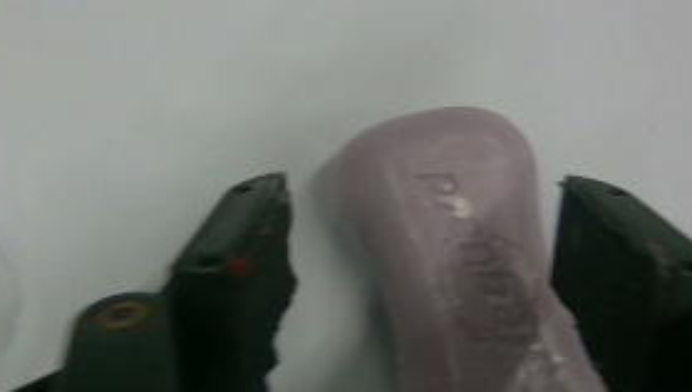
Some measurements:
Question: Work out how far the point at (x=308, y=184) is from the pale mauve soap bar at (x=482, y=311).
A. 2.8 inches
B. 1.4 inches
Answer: A. 2.8 inches

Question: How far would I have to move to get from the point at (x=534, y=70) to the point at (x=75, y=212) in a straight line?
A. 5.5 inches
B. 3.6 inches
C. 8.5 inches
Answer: A. 5.5 inches

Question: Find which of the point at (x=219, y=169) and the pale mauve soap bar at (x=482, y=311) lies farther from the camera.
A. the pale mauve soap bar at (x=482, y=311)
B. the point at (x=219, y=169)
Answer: B. the point at (x=219, y=169)

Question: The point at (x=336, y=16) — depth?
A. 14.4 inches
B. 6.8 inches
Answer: B. 6.8 inches

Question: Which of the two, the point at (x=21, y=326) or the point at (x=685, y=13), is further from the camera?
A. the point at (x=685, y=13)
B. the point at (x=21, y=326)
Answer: A. the point at (x=685, y=13)

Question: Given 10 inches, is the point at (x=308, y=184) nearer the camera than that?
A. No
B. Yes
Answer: B. Yes

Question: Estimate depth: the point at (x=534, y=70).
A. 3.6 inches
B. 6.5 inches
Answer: B. 6.5 inches

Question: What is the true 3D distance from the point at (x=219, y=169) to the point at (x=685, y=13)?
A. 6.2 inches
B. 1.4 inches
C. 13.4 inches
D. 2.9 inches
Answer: A. 6.2 inches

